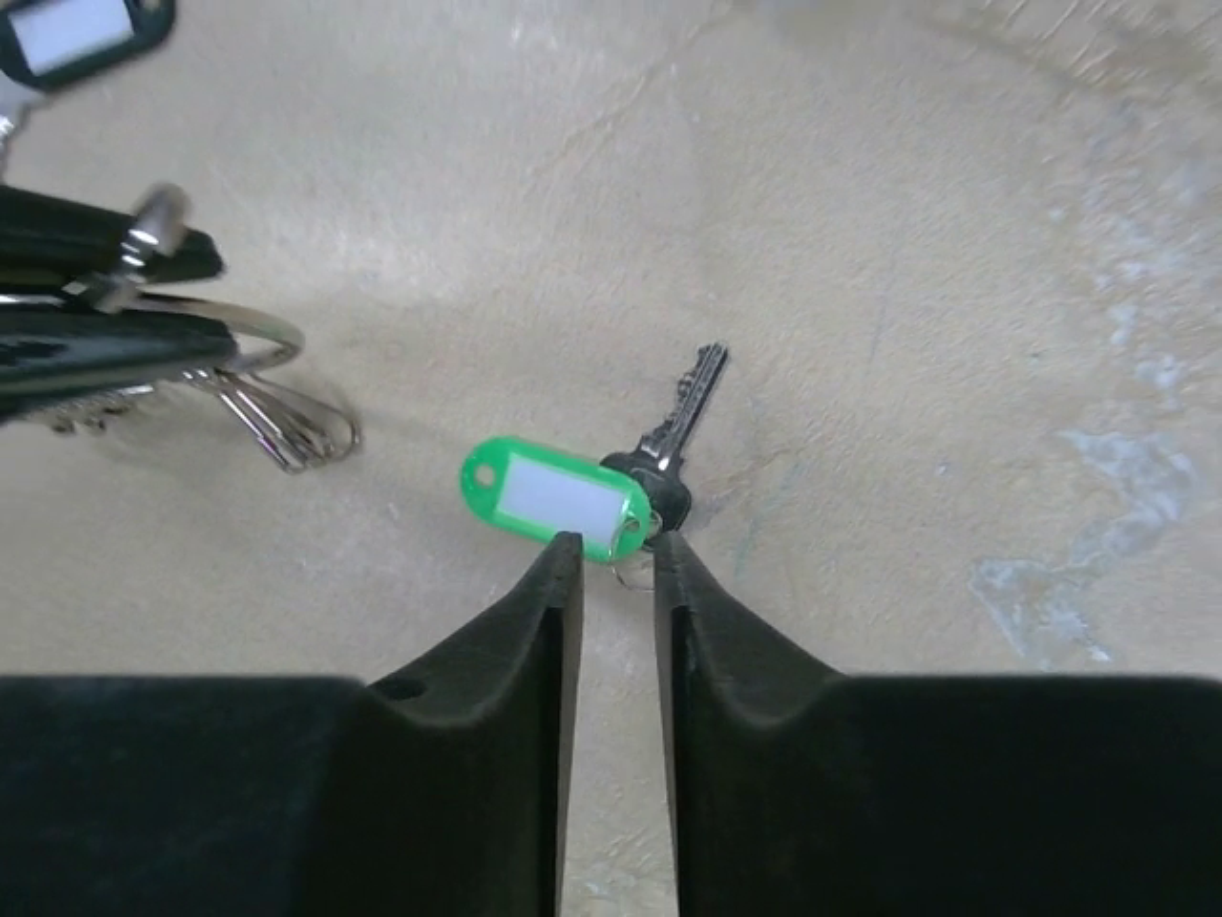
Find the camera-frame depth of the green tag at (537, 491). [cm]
Somewhere near 18.5 centimetres.
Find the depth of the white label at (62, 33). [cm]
Somewhere near 18.6 centimetres.
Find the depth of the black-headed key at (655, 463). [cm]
Somewhere near 18.2 centimetres.
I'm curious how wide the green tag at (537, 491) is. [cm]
2.3 centimetres
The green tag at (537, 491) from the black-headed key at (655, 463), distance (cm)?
Roughly 3.0 centimetres.
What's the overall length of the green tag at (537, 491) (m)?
Estimated 0.048 metres.
